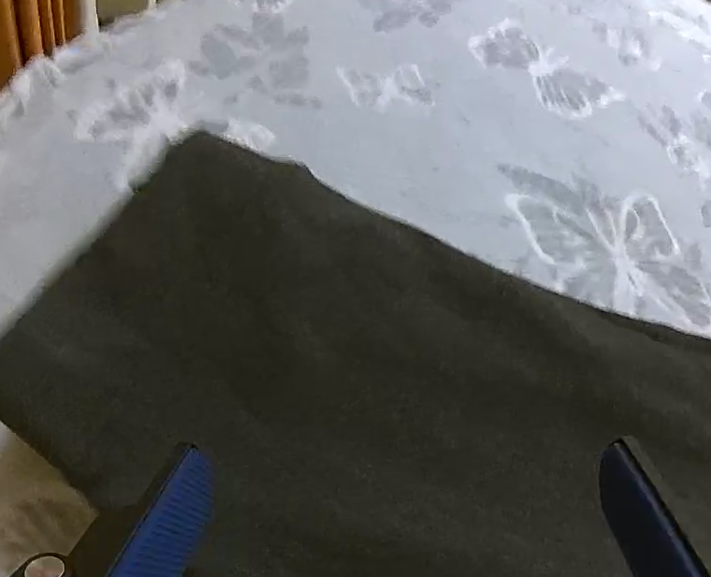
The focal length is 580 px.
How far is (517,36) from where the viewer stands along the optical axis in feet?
1.549

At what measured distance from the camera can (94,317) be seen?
0.638 feet

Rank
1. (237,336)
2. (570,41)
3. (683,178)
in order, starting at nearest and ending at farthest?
1. (237,336)
2. (683,178)
3. (570,41)

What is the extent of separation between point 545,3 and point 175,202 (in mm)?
506

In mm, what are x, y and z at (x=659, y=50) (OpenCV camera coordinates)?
(334, -270, 544)

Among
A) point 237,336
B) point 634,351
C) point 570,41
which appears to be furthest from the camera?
point 570,41

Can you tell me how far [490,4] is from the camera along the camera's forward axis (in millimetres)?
508

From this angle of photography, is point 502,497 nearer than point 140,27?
Yes

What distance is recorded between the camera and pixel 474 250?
0.298 meters

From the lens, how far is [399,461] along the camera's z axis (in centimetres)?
19.6

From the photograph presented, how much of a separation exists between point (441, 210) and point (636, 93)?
0.284m

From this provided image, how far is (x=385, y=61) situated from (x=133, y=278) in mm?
272

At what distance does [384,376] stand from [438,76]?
0.268 metres

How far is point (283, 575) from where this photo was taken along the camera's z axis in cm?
16.1

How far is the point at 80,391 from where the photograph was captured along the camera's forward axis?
0.175 m

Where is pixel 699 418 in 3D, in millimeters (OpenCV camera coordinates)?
(161, 62, 234)

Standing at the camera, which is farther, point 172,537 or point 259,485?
point 259,485

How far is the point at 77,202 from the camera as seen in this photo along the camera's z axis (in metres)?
0.274

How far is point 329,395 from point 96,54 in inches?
12.82

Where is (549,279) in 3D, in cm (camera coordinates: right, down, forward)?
(10.2, -0.5, 29.4)

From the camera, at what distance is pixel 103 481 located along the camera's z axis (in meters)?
0.160

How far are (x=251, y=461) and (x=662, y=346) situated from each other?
0.203m

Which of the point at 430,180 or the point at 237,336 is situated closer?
the point at 237,336
